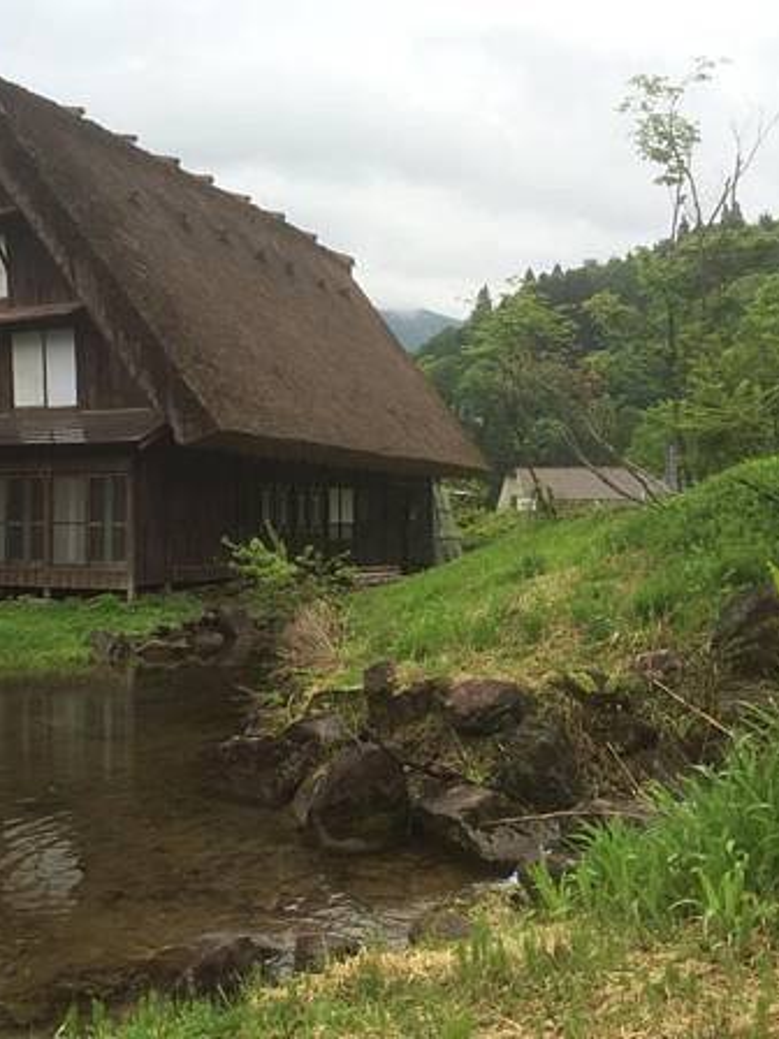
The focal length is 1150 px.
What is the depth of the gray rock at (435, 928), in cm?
542.6
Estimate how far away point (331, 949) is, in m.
5.33
